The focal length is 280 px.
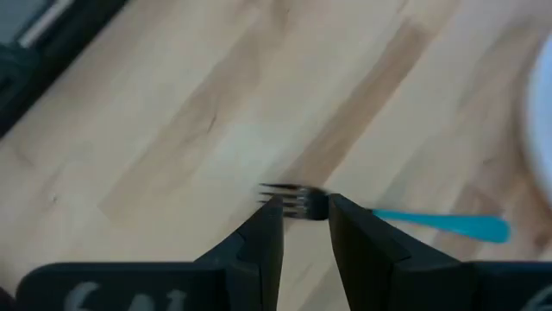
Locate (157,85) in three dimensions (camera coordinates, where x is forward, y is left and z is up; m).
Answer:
(0.229, 0.100, 0.060)

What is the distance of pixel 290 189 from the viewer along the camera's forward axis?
22.3 centimetres

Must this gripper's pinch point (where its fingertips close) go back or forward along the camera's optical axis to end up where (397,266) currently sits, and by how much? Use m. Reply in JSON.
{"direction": "back", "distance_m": 0.053}

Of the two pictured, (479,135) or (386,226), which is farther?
(479,135)

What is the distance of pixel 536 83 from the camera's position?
233mm

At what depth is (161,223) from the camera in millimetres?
217

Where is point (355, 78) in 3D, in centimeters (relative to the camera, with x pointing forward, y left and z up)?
(23.6, -6.5, 6.8)

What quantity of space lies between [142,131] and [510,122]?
0.31 metres

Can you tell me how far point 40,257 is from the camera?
0.21 m

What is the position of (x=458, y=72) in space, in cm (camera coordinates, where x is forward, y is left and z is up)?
(24.0, -15.6, 7.4)

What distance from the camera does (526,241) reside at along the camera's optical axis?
22.5cm

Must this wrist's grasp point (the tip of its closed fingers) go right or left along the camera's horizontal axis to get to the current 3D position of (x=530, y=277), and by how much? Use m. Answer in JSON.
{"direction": "right", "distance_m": 0.021}

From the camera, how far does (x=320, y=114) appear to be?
232mm

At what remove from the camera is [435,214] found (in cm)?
22.5

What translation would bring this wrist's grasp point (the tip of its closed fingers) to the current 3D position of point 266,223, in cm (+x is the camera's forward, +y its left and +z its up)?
(-3.1, 1.3, 0.1)

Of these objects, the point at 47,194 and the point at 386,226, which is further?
the point at 47,194

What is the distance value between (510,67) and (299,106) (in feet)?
0.62

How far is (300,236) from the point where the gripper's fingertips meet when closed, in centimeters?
11.7

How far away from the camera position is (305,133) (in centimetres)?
22.9

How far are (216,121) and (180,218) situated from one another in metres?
0.08

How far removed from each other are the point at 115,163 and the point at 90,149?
2.4cm

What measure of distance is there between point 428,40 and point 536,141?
0.12 metres

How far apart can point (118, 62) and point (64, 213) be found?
0.13m

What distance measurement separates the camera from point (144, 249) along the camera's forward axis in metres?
0.21
